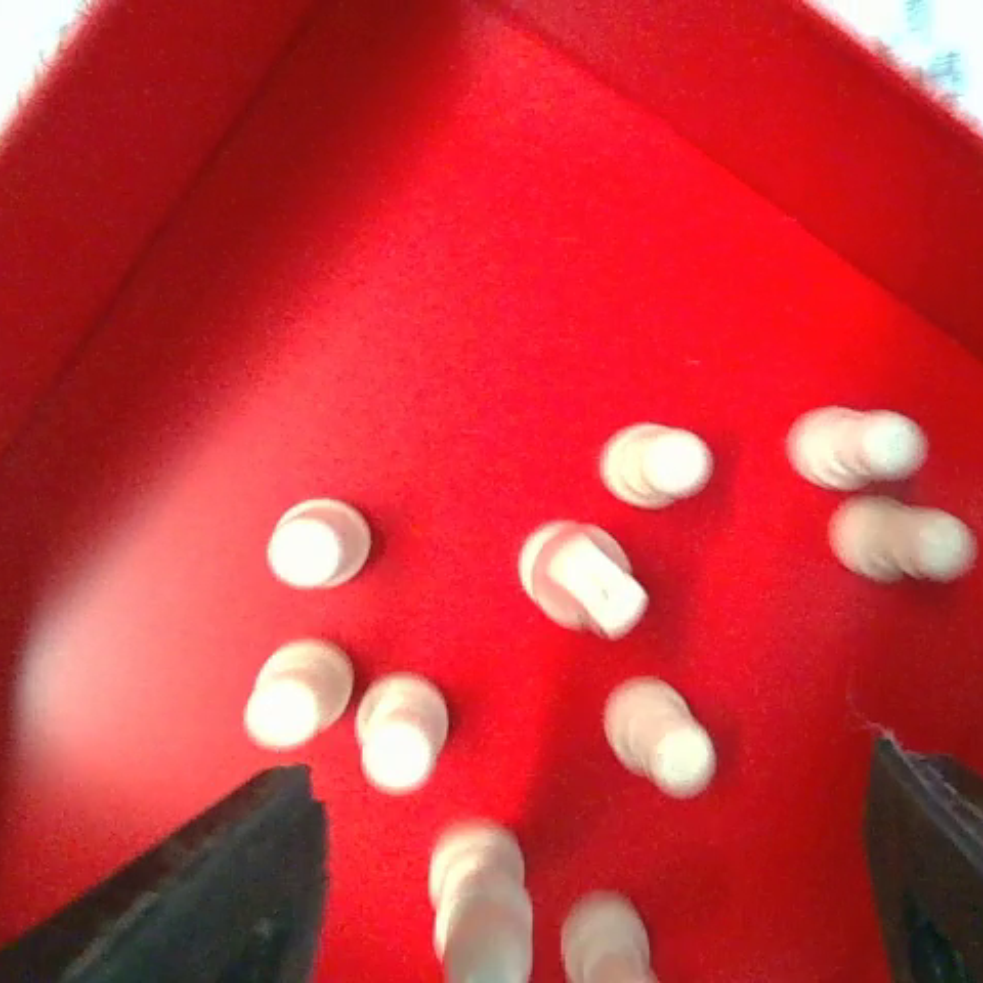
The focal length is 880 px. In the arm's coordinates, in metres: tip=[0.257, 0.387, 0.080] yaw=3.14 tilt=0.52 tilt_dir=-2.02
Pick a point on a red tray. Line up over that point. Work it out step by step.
Red tray: at (359, 244)
Spot straight below the gripper: (528, 690)
Error right in the image ≈ -0.030 m
Error up in the image ≈ 0.082 m
Image right, in the arm's axes = (cos(yaw), sin(yaw)) = (cos(3.14), sin(3.14)) = (-1.000, 0.002)
Image up, in the arm's axes = (-sin(yaw), cos(yaw)) = (-0.002, -1.000)
Move = error right × image right + error up × image up = -0.030 × (-1.000, 0.002) + 0.082 × (-0.002, -1.000) = (0.030, -0.082) m
New position = tip + move = (0.257, 0.387) + (0.030, -0.082) = (0.287, 0.305) m
Length of the move = √(0.030² + (-0.082)²) = 0.087 m
Lined up to begin with (within 0.02 m)? 0.087 ≥ 0.02, so no
